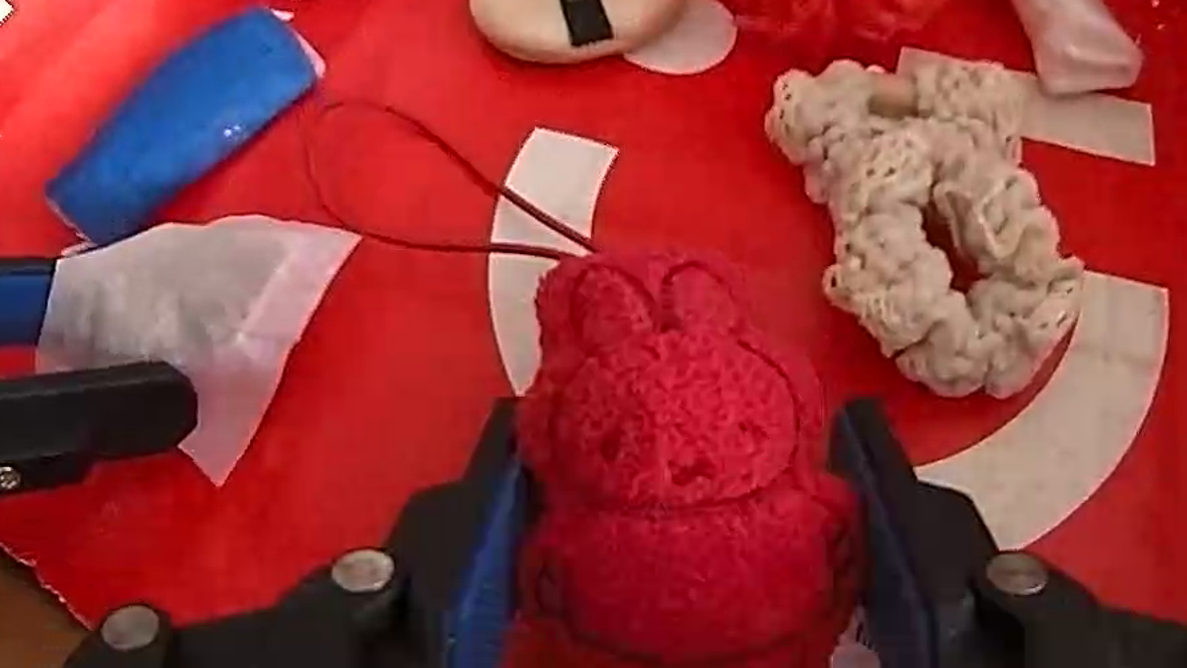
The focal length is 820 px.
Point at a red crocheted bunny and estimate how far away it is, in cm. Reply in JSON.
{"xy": [695, 542], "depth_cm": 8.8}
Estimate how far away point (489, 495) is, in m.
0.09
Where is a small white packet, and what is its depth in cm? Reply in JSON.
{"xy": [221, 301], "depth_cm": 12.9}
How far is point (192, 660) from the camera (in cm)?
6.4
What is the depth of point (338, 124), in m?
0.18
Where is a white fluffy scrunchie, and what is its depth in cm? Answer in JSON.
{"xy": [894, 151], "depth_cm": 13.4}
